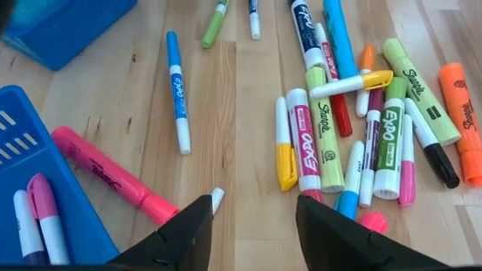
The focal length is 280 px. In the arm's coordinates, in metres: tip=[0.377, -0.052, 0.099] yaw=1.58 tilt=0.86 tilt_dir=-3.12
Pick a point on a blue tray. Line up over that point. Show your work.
Blue tray: at (3, 147)
Spot straight below the gripper: (247, 259)
Offset right in the image ≈ -0.184 m
Offset up in the image ≈ 0.076 m
Image right, in the arm's axes = (cos(yaw), sin(yaw)) = (cos(1.58), sin(1.58)) = (-0.009, 1.000)
Image up, in the arm's axes = (-sin(yaw), cos(yaw)) = (-1.000, -0.009)
Move = offset right × image right + offset up × image up = -0.184 × (-0.009, 1.000) + 0.076 × (-1.000, -0.009) = (-0.074, -0.185) m
Target = tip + move = (0.377, -0.052) + (-0.074, -0.185) = (0.303, -0.237) m
Length of the move = √((-0.074)² + (-0.185)²) = 0.199 m
Lined up before moving (within 0.02 m)? 0.199 ≥ 0.02, so no
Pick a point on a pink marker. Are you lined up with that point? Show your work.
Pink marker: at (74, 147)
Spot straight below the gripper: (247, 259)
Offset right in the image ≈ -0.133 m
Offset up in the image ≈ 0.078 m
Image right, in the arm's axes = (cos(yaw), sin(yaw)) = (cos(1.58), sin(1.58)) = (-0.009, 1.000)
Image up, in the arm's axes = (-sin(yaw), cos(yaw)) = (-1.000, -0.009)
Move = offset right × image right + offset up × image up = -0.133 × (-0.009, 1.000) + 0.078 × (-1.000, -0.009) = (-0.077, -0.134) m
Target = tip + move = (0.377, -0.052) + (-0.077, -0.134) = (0.300, -0.186) m
Length of the move = √((-0.077)² + (-0.134)²) = 0.155 m
Lined up (within 0.02 m)? 0.155 ≥ 0.02, so no
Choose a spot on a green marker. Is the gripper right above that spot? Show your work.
Green marker: at (419, 93)
Spot straight below the gripper: (247, 259)
Offset right in the image ≈ 0.159 m
Offset up in the image ≈ 0.141 m
Image right, in the arm's axes = (cos(yaw), sin(yaw)) = (cos(1.58), sin(1.58)) = (-0.009, 1.000)
Image up, in the arm's axes = (-sin(yaw), cos(yaw)) = (-1.000, -0.009)
Move = offset right × image right + offset up × image up = 0.159 × (-0.009, 1.000) + 0.141 × (-1.000, -0.009) = (-0.142, 0.158) m
Target = tip + move = (0.377, -0.052) + (-0.142, 0.158) = (0.235, 0.106) m
Length of the move = √((-0.142)² + 0.158²) = 0.212 m
Lined up (within 0.02 m)? 0.212 ≥ 0.02, so no
